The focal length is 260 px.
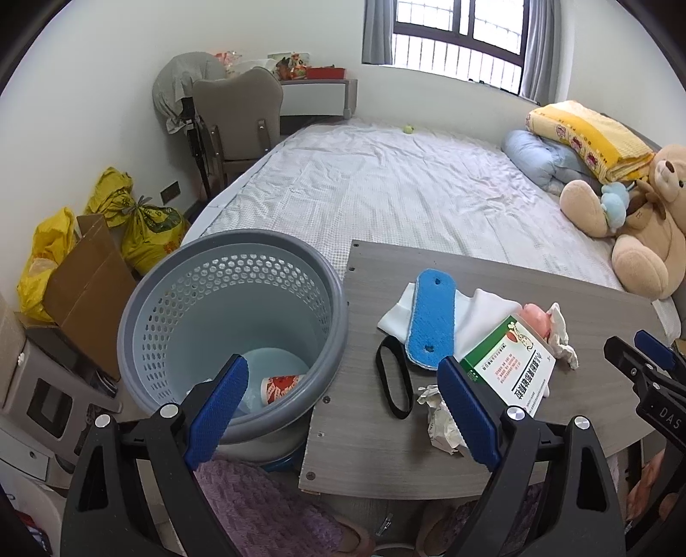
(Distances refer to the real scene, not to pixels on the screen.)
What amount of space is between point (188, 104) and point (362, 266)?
1326 millimetres

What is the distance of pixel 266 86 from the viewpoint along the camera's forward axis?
2.716ft

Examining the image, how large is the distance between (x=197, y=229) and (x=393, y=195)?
515 millimetres

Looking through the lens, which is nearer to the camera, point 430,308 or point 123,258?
point 430,308

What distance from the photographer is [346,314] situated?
0.831ft

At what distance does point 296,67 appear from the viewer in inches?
44.82

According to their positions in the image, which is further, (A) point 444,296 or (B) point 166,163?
(B) point 166,163

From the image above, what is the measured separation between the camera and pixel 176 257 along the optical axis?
11.81 inches

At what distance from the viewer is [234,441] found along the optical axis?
6.72 inches

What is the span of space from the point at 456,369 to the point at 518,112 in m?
2.009

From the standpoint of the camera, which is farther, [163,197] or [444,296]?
[163,197]

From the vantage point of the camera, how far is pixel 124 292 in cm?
78.6

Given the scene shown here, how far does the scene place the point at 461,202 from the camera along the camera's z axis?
68.1cm

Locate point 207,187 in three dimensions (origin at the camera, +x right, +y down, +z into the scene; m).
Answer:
(-0.829, -0.610, 1.367)

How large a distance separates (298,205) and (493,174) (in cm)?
86.1

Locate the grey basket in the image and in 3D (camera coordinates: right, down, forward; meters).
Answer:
(142,300), at (-0.250, 0.017, 0.257)

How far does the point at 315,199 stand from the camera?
0.641 metres

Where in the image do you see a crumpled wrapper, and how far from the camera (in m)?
(437, 418), 0.161 m

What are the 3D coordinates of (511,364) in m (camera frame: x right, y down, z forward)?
(0.140, 0.064, 0.180)
